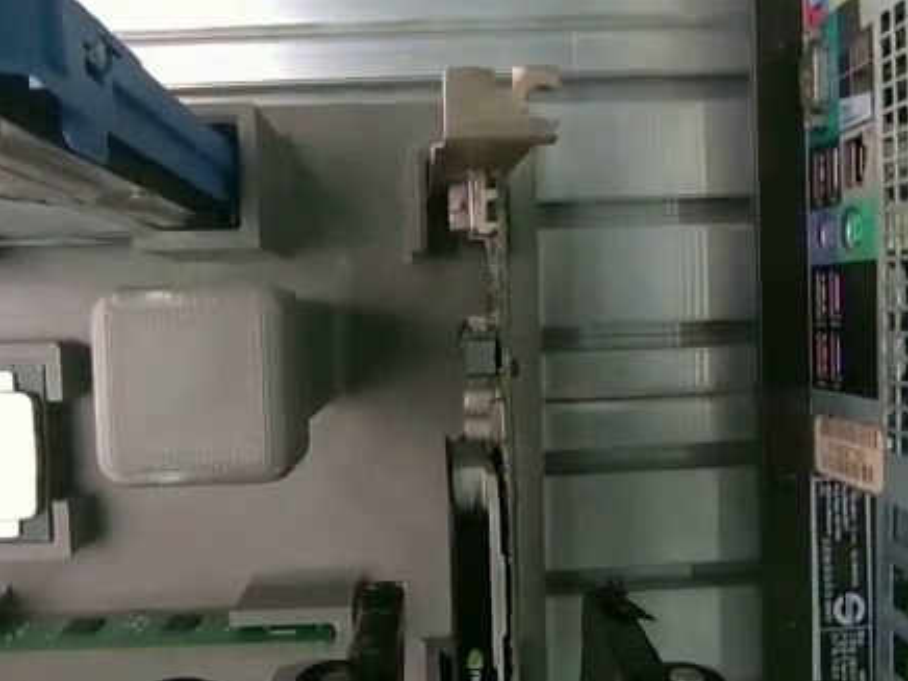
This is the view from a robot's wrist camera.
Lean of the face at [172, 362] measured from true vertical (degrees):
87
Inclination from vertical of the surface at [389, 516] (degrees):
88
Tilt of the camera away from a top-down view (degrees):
2
